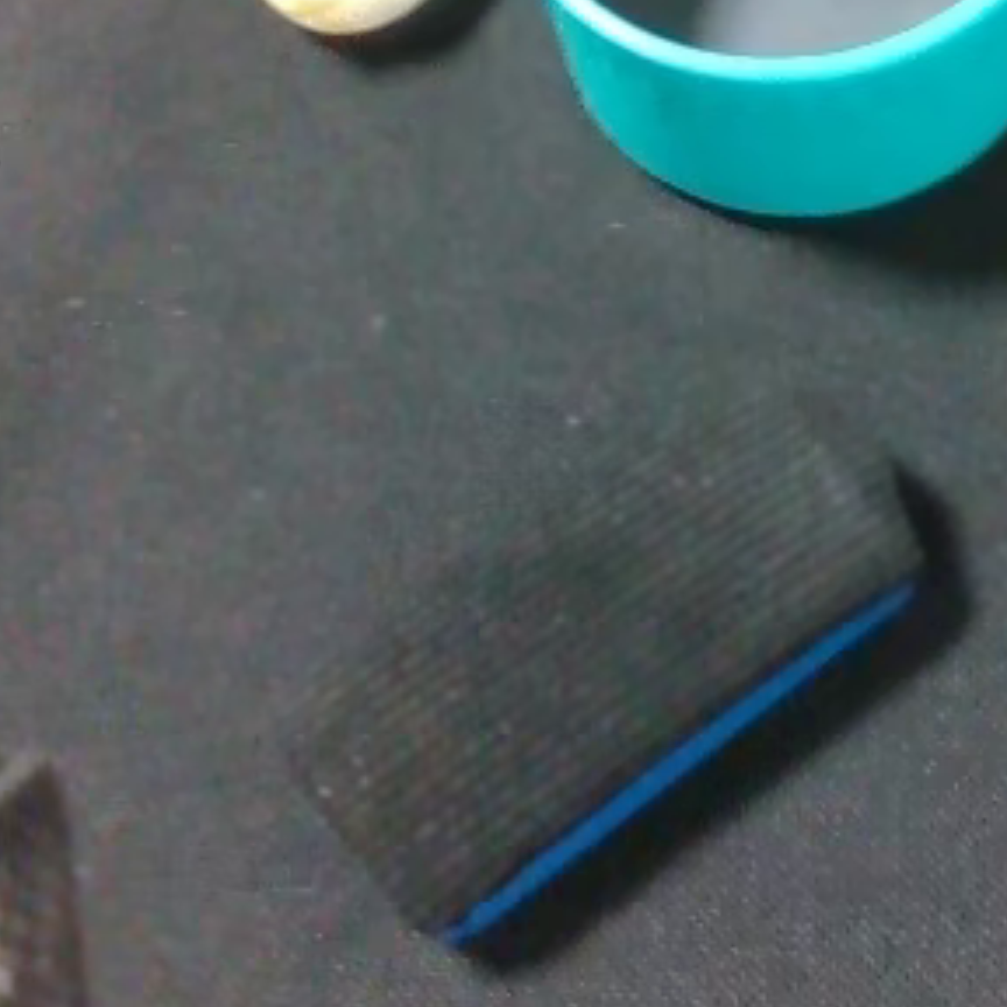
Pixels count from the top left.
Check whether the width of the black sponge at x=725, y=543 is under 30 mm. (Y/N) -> N
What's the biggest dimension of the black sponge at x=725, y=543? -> 111 mm
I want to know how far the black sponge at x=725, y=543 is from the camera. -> 377 mm
